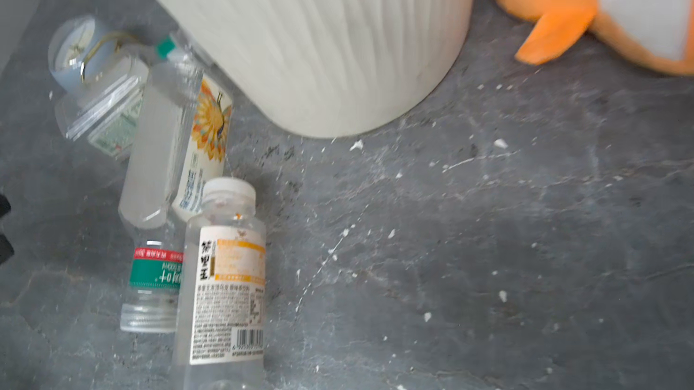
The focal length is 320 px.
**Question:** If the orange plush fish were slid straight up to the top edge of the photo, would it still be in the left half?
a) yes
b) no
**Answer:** b

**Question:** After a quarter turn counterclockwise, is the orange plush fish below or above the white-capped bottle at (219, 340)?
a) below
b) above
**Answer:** b

